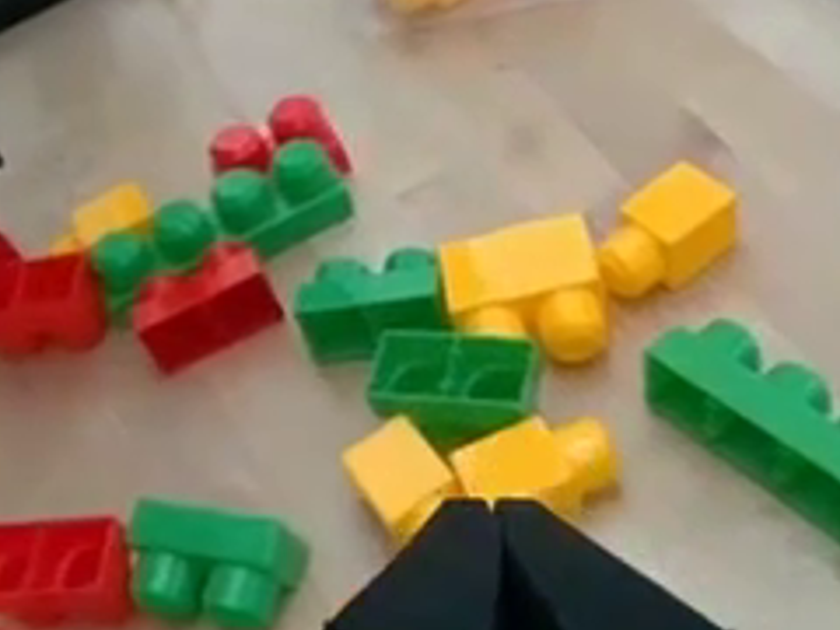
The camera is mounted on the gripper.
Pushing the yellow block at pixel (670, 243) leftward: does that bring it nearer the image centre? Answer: yes
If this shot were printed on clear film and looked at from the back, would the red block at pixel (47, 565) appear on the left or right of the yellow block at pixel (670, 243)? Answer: right
